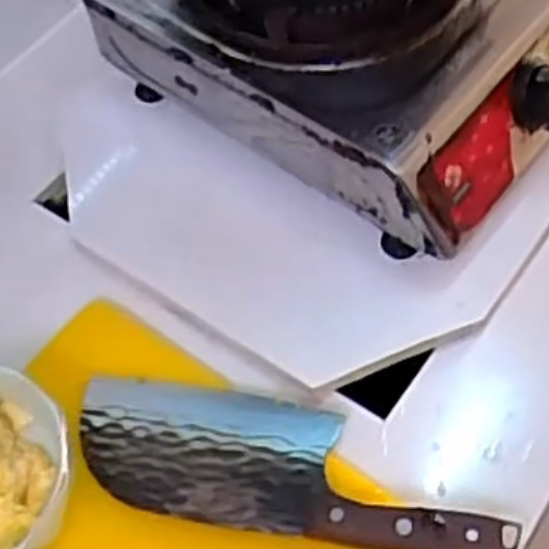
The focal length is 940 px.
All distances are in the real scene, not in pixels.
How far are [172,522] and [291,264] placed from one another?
20.1cm

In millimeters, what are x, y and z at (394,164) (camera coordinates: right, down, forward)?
(81, -74, 625)

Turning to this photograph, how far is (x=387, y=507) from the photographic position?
0.603 metres

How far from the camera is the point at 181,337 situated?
2.322 feet

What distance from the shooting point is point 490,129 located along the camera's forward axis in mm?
669

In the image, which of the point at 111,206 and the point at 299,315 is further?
the point at 111,206

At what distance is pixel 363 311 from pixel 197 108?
217 millimetres

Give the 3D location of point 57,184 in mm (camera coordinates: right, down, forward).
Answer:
(-182, -77, 807)

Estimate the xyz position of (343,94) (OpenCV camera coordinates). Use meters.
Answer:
(0.050, -0.129, 0.668)

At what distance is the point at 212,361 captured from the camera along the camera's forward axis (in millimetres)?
693

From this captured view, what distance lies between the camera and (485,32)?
686 millimetres

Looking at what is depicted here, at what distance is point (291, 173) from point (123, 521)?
0.276 meters

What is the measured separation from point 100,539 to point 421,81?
0.375 meters

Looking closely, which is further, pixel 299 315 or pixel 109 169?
pixel 109 169

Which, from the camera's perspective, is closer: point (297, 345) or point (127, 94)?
point (297, 345)

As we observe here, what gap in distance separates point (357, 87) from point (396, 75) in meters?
0.031

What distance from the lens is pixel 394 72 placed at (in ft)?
2.213

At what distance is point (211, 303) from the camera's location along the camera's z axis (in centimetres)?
72.0

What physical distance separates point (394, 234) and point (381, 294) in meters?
0.045

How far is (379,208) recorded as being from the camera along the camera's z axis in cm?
67.5

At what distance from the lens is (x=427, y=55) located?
0.675 m
